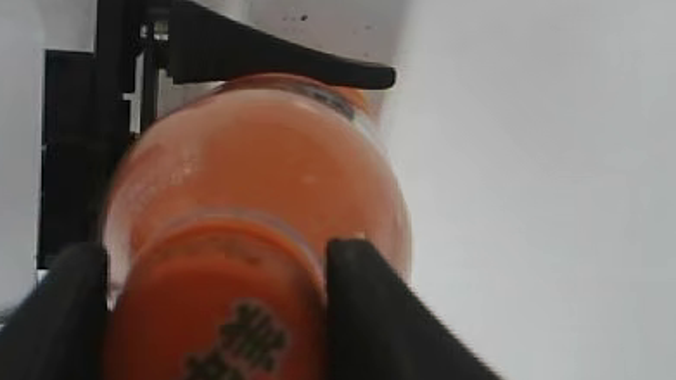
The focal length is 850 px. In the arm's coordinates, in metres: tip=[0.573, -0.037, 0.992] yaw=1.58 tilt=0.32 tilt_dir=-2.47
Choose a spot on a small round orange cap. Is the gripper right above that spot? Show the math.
Small round orange cap: at (216, 372)
Where the gripper would land: (221, 304)
Error right in the image ≈ 0.003 m
Error up in the image ≈ -0.001 m
Image right, in the arm's axes = (cos(yaw), sin(yaw)) = (cos(1.58), sin(1.58)) = (-0.009, 1.000)
Image up, in the arm's axes = (-sin(yaw), cos(yaw)) = (-1.000, -0.009)
Move = error right × image right + error up × image up = 0.003 × (-0.009, 1.000) + (-0.001) × (-1.000, -0.009) = (0.001, 0.003) m
Target = tip + move = (0.573, -0.037) + (0.001, 0.003) = (0.574, -0.034) m
Length of the move = √(0.001² + 0.003²) = 0.003 m
Lined up (within 0.02 m)? 0.003 < 0.02, so yes
